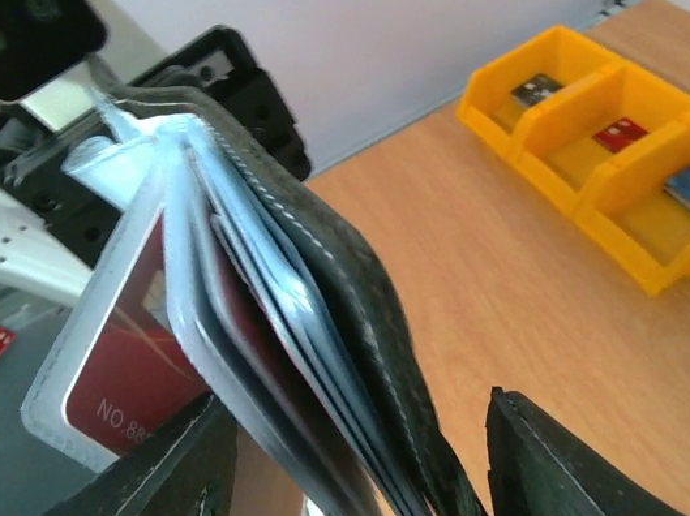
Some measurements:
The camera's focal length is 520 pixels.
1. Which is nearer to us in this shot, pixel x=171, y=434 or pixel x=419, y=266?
pixel x=171, y=434
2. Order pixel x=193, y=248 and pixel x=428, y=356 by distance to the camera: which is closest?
pixel x=193, y=248
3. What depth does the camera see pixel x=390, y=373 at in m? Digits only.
0.071
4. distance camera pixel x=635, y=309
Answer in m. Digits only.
0.513
